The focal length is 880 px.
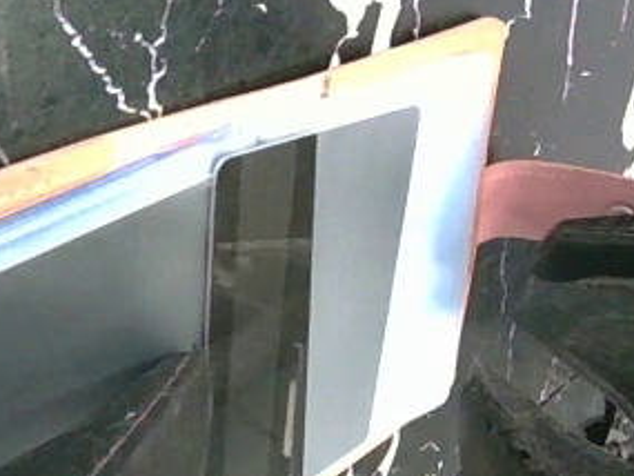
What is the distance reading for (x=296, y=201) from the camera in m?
0.158

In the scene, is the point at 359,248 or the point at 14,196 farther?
the point at 359,248

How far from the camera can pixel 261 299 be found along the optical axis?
0.161m

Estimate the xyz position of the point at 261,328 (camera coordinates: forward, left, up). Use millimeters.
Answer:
(165, 10, -17)

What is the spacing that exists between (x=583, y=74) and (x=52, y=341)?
16.8 centimetres

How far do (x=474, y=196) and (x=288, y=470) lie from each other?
0.075 m

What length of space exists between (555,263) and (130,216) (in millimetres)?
100

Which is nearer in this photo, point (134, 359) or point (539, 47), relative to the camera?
point (134, 359)

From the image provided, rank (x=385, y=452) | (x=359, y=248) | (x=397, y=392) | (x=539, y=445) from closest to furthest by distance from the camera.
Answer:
(x=539, y=445) → (x=359, y=248) → (x=397, y=392) → (x=385, y=452)

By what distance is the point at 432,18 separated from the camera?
0.176 metres

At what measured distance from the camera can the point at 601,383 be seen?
0.186 meters

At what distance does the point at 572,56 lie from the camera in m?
0.229

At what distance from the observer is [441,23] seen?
179 millimetres

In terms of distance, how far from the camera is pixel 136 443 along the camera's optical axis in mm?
105

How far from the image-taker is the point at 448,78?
0.178 m

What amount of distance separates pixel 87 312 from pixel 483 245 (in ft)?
0.434

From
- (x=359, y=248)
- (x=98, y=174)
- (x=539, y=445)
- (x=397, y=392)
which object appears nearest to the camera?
(x=539, y=445)

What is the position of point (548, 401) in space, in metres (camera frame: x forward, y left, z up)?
(0.336, -0.090, -0.064)

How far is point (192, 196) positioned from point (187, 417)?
0.113 feet

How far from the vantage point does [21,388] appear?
0.125 metres

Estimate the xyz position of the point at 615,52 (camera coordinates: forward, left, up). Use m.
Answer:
(0.247, -0.085, 0.053)

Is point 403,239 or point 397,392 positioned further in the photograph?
point 397,392
